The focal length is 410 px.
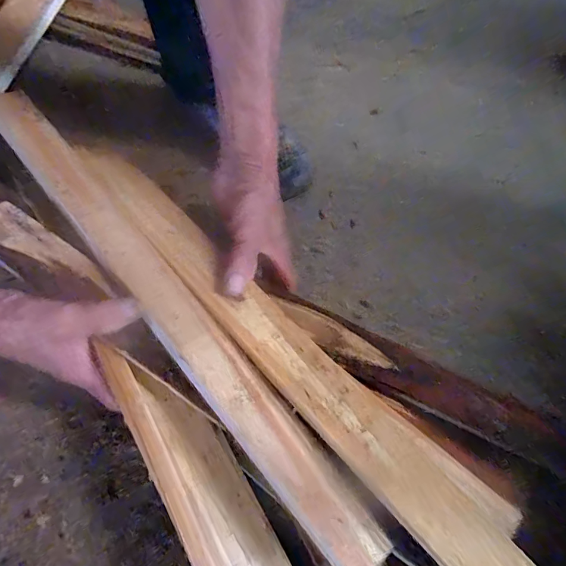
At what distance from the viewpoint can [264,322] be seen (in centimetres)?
30.0

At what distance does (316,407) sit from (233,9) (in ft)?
0.869

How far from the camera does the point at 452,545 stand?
228 mm

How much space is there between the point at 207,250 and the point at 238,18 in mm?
158

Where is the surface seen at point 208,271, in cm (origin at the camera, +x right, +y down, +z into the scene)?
(-5.8, -0.8, 31.8)

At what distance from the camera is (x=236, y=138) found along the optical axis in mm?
315

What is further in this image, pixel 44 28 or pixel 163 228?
pixel 44 28

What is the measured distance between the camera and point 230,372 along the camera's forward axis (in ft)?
0.912

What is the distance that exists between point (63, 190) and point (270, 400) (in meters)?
0.242

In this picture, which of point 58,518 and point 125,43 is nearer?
point 58,518

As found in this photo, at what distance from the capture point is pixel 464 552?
0.227 m

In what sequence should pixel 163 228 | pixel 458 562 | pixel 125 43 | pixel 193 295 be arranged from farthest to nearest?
pixel 125 43
pixel 163 228
pixel 193 295
pixel 458 562

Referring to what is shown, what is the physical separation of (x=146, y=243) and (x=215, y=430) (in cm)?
15.6

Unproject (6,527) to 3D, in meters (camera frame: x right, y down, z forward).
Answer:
(-0.226, 0.200, 0.317)

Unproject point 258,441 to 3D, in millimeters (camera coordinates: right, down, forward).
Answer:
(-16, 101, 256)

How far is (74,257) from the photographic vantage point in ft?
1.036

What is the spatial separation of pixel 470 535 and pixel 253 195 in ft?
0.861

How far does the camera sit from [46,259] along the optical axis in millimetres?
309

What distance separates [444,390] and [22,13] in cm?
72.8

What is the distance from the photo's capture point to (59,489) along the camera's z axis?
0.332m

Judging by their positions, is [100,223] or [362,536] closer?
[362,536]

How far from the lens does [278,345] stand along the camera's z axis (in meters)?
0.290

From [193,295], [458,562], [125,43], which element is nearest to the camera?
[458,562]
